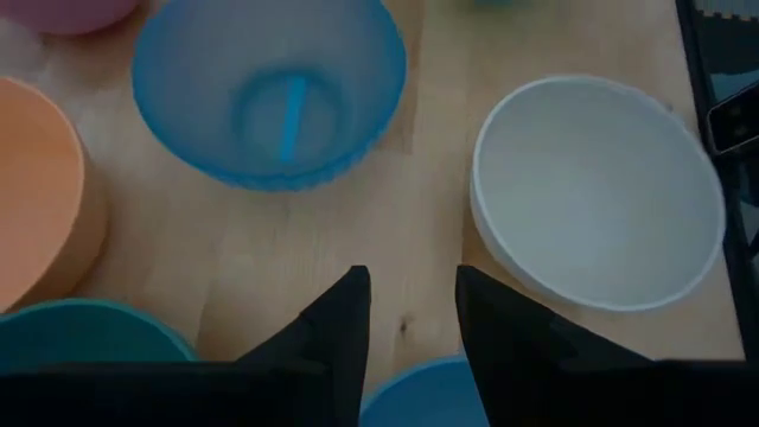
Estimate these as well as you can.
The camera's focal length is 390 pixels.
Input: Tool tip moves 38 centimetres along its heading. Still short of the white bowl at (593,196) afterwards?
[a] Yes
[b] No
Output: b
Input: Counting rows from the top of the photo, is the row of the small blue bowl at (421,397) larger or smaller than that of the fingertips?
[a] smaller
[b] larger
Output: b
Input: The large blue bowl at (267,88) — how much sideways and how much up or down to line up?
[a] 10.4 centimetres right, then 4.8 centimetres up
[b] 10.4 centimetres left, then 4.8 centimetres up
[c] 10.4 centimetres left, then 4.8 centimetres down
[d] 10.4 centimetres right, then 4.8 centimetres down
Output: b
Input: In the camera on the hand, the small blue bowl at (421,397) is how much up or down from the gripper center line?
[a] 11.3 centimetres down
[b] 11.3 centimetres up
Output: a
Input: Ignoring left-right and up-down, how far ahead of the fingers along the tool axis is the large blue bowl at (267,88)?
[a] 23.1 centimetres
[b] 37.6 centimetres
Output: a
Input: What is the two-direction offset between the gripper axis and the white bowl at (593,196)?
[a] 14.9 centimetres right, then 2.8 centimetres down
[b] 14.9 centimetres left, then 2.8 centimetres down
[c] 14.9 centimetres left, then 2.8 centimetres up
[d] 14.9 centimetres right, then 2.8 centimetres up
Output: a
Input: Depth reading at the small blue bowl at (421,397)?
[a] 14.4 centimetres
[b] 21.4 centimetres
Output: b
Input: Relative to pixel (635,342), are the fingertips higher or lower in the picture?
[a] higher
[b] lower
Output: a
